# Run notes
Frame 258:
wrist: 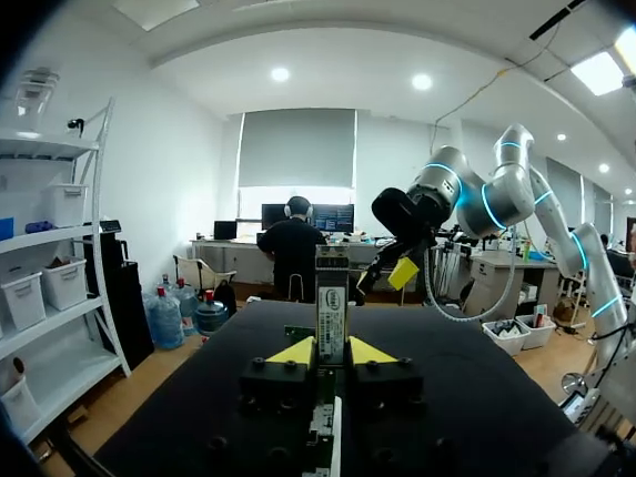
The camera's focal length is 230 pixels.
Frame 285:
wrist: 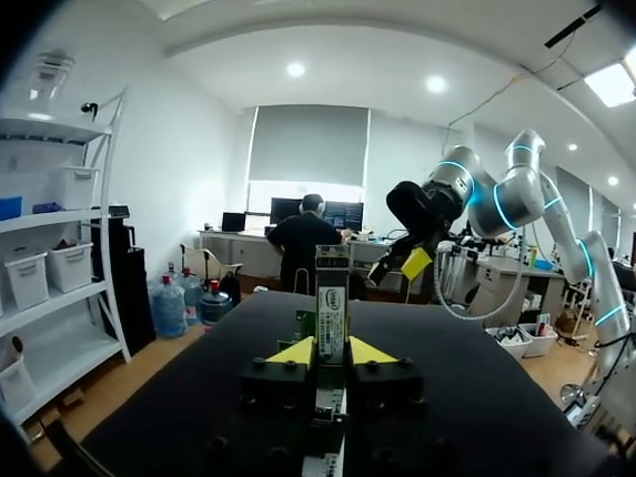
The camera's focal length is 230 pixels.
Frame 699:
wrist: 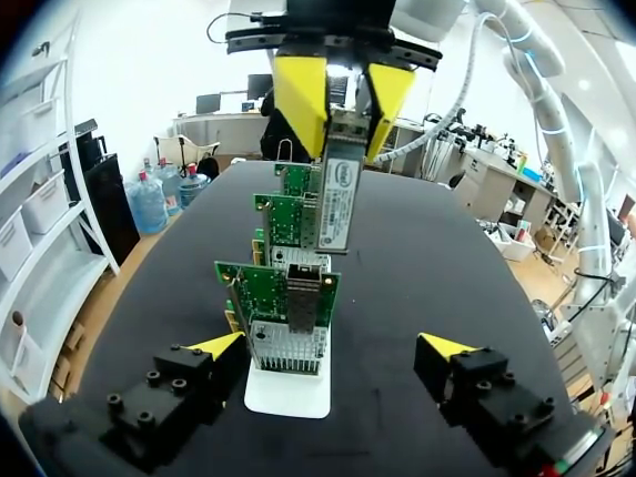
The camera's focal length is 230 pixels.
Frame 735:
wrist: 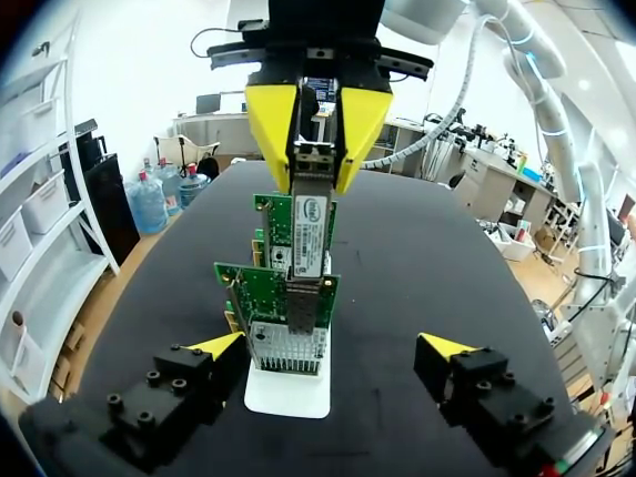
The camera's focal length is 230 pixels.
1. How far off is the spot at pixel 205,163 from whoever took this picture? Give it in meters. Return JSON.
{"answer_m": 1.87}
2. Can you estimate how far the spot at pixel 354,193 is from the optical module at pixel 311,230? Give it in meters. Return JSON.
{"answer_m": 0.48}
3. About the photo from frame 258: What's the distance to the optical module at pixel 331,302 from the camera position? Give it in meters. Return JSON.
{"answer_m": 0.11}
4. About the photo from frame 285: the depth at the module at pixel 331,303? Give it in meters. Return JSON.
{"answer_m": 0.11}
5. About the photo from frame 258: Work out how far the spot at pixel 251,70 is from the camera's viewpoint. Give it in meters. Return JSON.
{"answer_m": 1.91}
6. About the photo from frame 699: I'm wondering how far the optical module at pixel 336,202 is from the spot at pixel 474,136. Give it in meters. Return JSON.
{"answer_m": 2.26}
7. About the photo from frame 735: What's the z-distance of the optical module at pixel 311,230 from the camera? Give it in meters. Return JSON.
{"answer_m": 0.09}
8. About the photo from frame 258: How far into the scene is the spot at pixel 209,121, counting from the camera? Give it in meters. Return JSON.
{"answer_m": 2.65}
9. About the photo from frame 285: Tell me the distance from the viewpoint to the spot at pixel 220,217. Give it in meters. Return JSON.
{"answer_m": 3.07}
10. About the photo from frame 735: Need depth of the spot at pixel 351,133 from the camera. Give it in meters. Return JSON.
{"answer_m": 0.07}
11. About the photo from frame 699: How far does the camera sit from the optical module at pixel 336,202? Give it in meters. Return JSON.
{"answer_m": 0.09}
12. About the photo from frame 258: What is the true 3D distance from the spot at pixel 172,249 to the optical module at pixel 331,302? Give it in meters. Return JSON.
{"answer_m": 2.66}
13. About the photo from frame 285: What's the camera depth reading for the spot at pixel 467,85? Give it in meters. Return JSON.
{"answer_m": 1.70}
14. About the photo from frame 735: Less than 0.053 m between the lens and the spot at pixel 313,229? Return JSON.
{"answer": false}
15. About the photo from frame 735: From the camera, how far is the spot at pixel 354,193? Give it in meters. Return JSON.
{"answer_m": 0.54}
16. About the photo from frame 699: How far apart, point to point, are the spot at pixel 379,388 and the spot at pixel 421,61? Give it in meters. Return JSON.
{"answer_m": 0.29}
